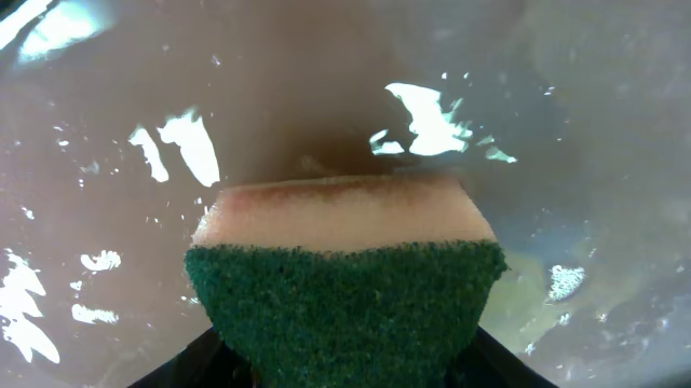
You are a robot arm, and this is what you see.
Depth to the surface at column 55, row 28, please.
The depth is 6.6 cm.
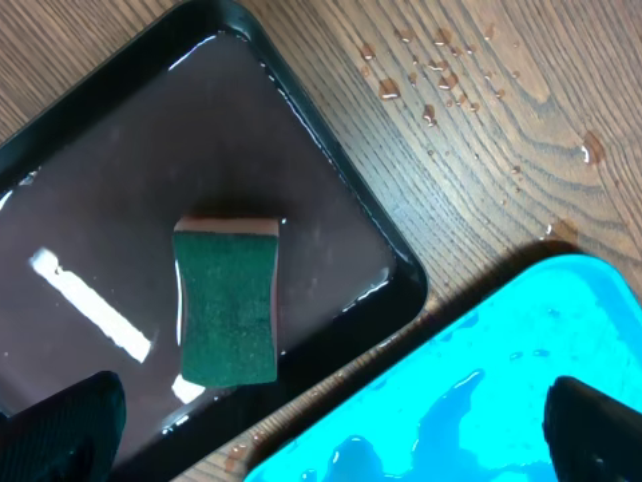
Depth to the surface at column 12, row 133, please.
The depth is 23.2 cm.
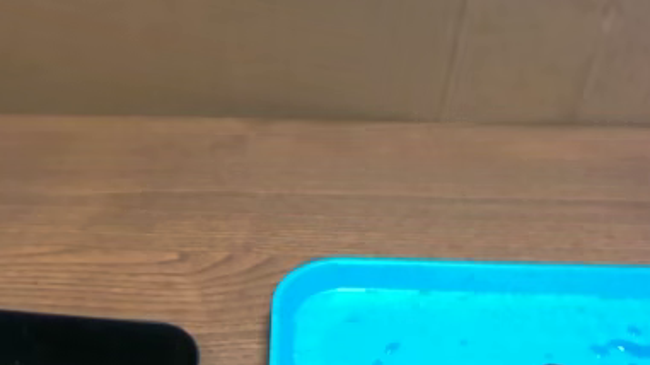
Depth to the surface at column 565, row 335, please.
The depth is 34.9 cm.
